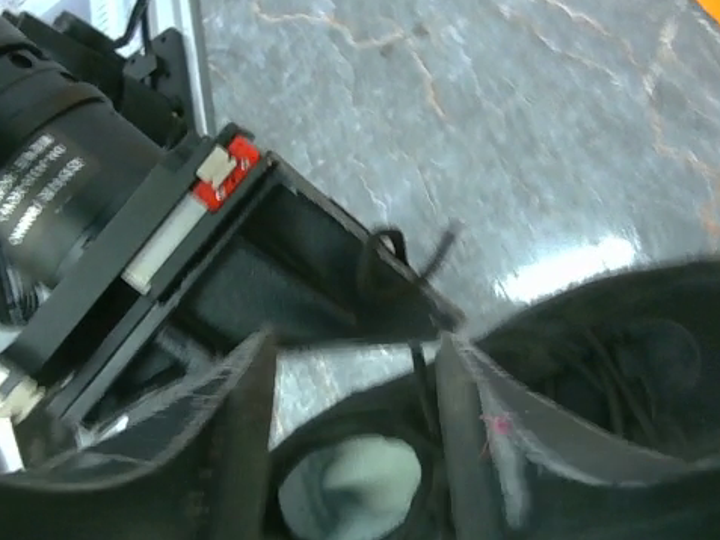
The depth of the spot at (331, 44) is 43.9 cm.
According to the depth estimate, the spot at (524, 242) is 33.4 cm from the camera.
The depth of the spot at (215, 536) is 8.8 cm.
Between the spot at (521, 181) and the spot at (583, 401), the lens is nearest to the spot at (583, 401).
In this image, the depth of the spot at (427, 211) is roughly 36.9 cm.
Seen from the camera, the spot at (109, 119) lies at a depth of 17.5 cm.
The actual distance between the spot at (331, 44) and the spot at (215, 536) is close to 40.8 cm.
